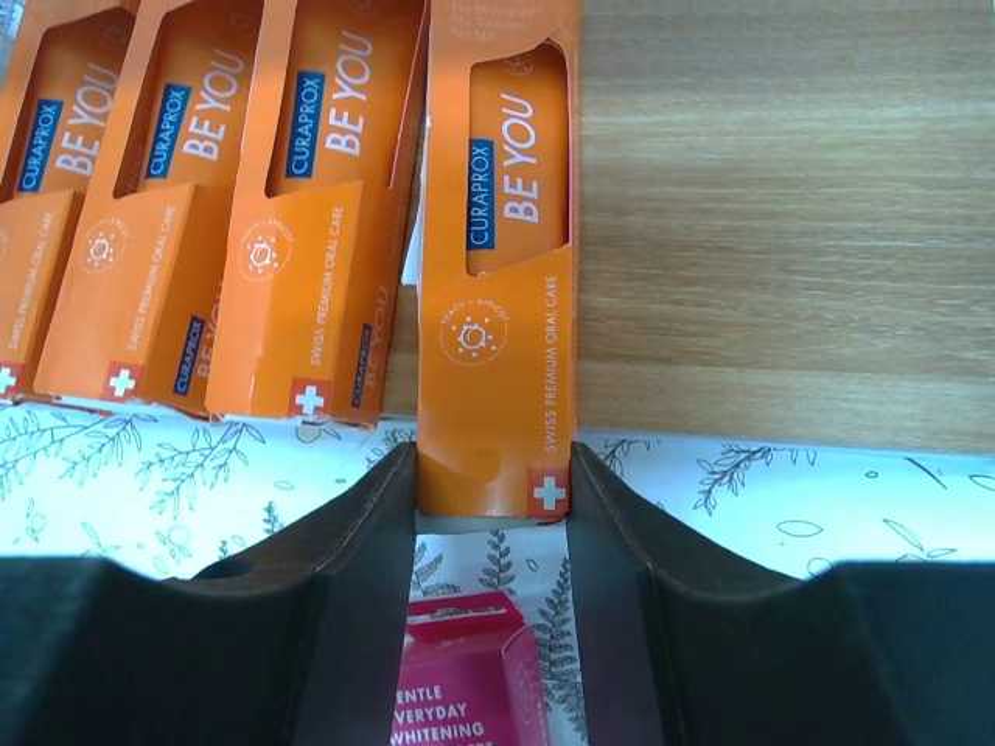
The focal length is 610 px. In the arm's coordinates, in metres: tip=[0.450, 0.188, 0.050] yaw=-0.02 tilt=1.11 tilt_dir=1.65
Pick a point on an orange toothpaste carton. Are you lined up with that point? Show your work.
Orange toothpaste carton: at (136, 310)
Going straight down, the gripper lands at: (492, 458)
Offset right in the image ~ -0.092 m
Offset up in the image ~ 0.038 m
Image right, in the arm's axes = (cos(yaw), sin(yaw)) = (cos(-0.02), sin(-0.02)) = (1.000, -0.020)
Image up, in the arm's axes = (-sin(yaw), cos(yaw)) = (0.020, 1.000)
Move = offset right * image right + offset up * image up = -0.092 * (1.000, -0.020) + 0.038 * (0.020, 1.000) = (-0.091, 0.040) m
Goal = tip + move = (0.450, 0.188) + (-0.091, 0.040) = (0.359, 0.228) m
Length of the move = sqrt((-0.091)**2 + 0.040**2) = 0.099 m
Lined up (within 0.02 m)? 0.099 >= 0.02, so no
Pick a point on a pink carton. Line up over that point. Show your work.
Pink carton: at (471, 684)
Going straight down, the gripper lands at: (492, 458)
Offset right in the image ~ -0.005 m
Offset up in the image ~ -0.052 m
Image right, in the arm's axes = (cos(yaw), sin(yaw)) = (cos(-0.02), sin(-0.02)) = (1.000, -0.020)
Image up, in the arm's axes = (-sin(yaw), cos(yaw)) = (0.020, 1.000)
Move = offset right * image right + offset up * image up = -0.005 * (1.000, -0.020) + (-0.052) * (0.020, 1.000) = (-0.006, -0.052) m
Goal = tip + move = (0.450, 0.188) + (-0.006, -0.052) = (0.444, 0.136) m
Length of the move = sqrt((-0.006)**2 + (-0.052)**2) = 0.052 m
Lined up before the move (within 0.02 m)? 0.052 >= 0.02, so no
